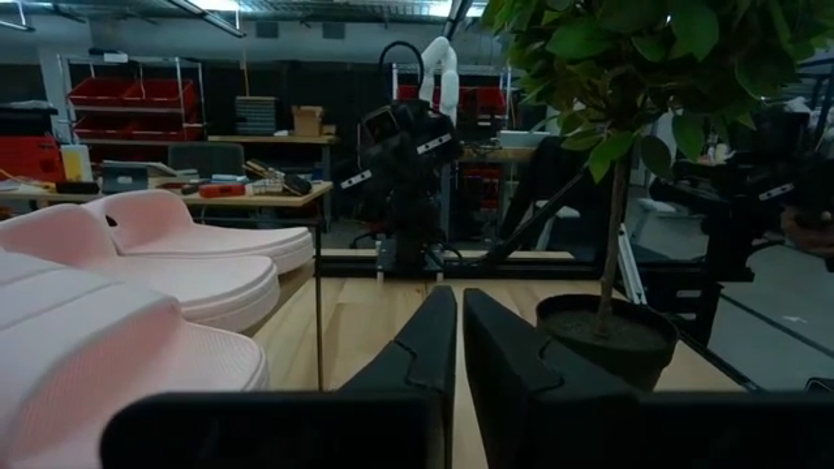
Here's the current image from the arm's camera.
[request] Robot, how far forward along the tool axis is the pink slide seen at column 102, row 347 from your fingertips, in cm? Round it.
[reply] 3
[request] What's the image-vertical offset of the pink slide seen at column 102, row 347 from the gripper's line in the wrist camera, in cm? Round it.
[reply] down 3
[request] How far to the side of the end effector does the pink slide seen at column 102, row 347 lie, in cm? Round it.
[reply] left 12
